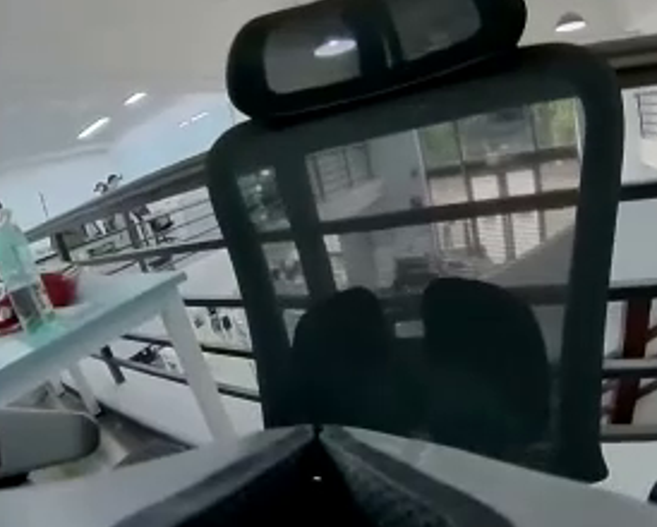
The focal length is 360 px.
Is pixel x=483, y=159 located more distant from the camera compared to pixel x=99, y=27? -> No
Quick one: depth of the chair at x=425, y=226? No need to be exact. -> 401 mm
